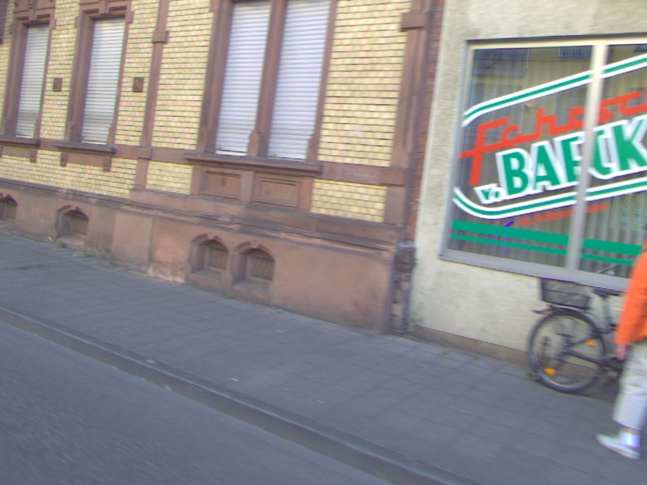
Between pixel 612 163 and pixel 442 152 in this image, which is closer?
pixel 612 163

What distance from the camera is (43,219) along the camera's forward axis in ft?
34.2

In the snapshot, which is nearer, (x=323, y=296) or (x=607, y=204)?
(x=607, y=204)

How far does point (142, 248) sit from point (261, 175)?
2289 millimetres

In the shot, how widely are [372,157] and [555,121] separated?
204cm

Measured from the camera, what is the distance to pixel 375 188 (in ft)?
21.1

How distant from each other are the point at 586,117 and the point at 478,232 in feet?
5.09

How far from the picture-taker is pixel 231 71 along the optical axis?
8095 millimetres

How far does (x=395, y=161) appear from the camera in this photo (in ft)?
20.6

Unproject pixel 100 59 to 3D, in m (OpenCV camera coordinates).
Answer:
(-3.83, -3.07, 10.16)

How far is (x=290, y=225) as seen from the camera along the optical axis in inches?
277

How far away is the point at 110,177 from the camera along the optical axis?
9.51 metres

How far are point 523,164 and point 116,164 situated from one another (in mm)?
6615

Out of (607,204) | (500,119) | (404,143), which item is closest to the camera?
(607,204)

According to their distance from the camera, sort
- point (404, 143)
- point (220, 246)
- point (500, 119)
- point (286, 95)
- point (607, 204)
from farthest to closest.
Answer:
point (220, 246)
point (286, 95)
point (404, 143)
point (500, 119)
point (607, 204)

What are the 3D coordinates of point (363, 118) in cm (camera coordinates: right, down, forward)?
(48, -140, 656)

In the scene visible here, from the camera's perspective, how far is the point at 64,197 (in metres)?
10.1

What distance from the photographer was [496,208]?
5.72 m

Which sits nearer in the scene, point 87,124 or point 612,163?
point 612,163

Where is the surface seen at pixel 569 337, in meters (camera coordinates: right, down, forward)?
(2.17, 0.81, 4.80)

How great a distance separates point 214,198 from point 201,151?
2.33 ft

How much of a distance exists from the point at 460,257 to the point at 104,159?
6393 millimetres

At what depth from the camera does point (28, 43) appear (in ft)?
38.0
